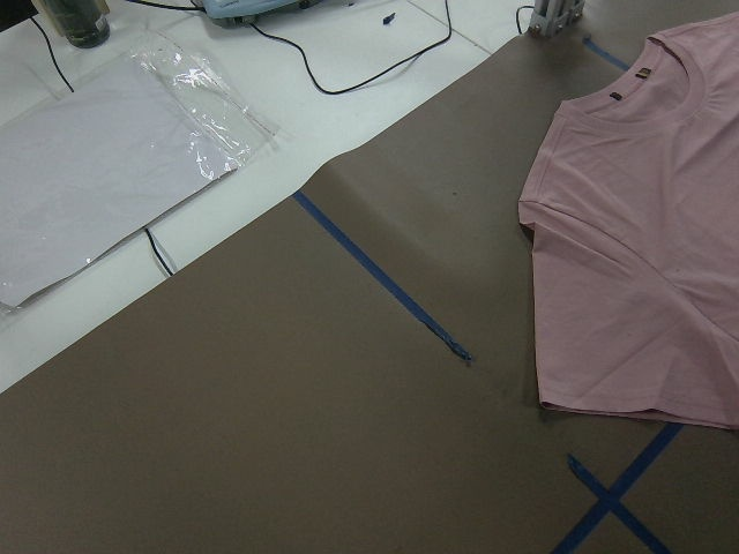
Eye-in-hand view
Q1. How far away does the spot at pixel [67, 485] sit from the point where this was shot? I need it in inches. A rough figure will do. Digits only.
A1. 17

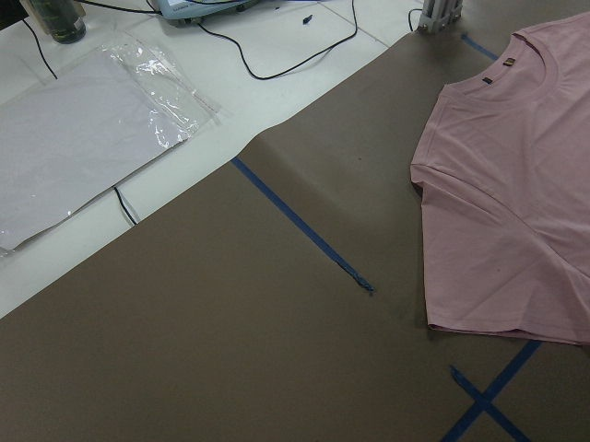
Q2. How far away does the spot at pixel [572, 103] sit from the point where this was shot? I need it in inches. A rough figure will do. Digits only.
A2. 23

